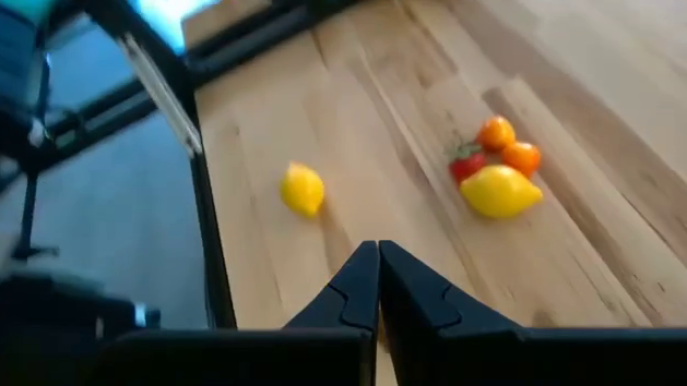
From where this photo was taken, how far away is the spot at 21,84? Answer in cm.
Seen from the camera, the spot at 21,84 lies at a depth of 221.4 cm.
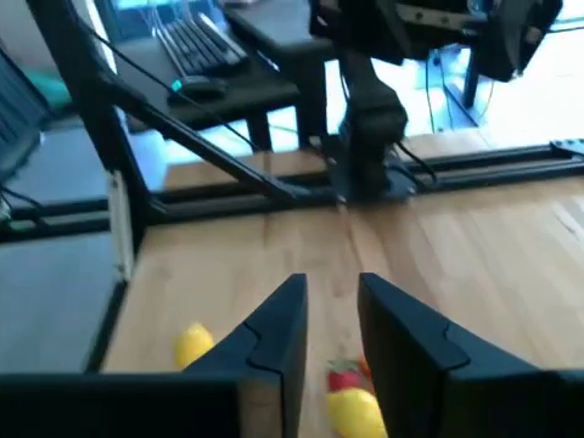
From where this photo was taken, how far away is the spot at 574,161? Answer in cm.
Seen from the camera, the spot at 574,161 lies at a depth of 61.9 cm.
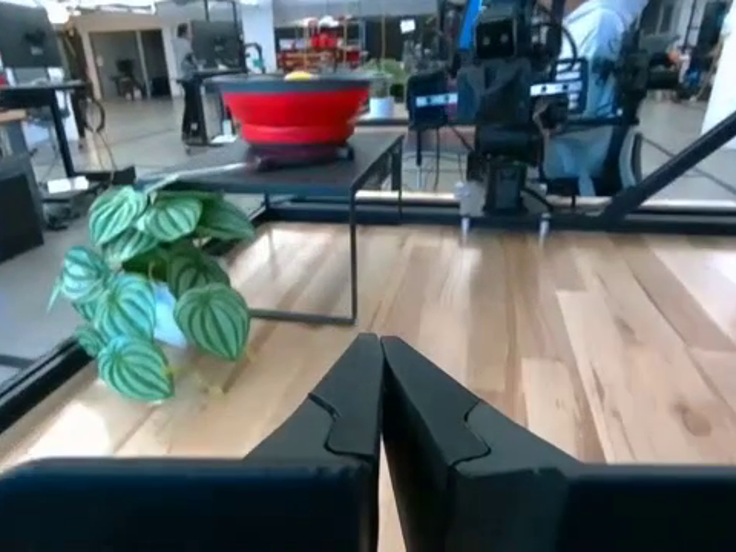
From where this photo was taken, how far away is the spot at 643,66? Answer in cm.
Seen from the camera, the spot at 643,66 lies at a depth of 158.2 cm.
